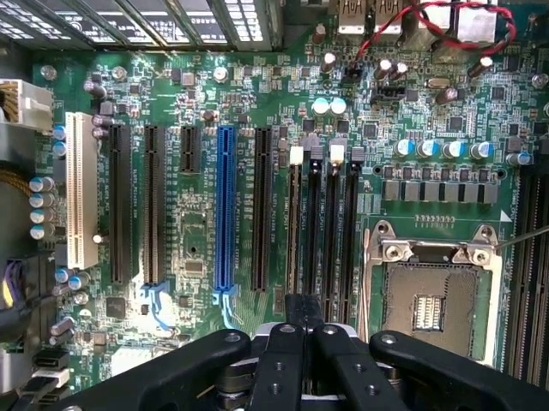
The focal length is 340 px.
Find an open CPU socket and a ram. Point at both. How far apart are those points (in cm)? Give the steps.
Open CPU socket: pixel (433, 300), depth ≈ 18.8 cm
Ram: pixel (295, 225), depth ≈ 18.6 cm
Difference across the image ≈ 8.8 cm
Depth difference = 18.8 − 18.6 = 0.2 cm
Distance = √(difference across the image² + depth difference²) = √(8.8² + 0.2²) = 8.8 cm
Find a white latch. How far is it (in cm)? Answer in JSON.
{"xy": [297, 156], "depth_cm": 17.1}
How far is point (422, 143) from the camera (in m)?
0.177
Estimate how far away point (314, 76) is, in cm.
18.3
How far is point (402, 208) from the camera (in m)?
0.186
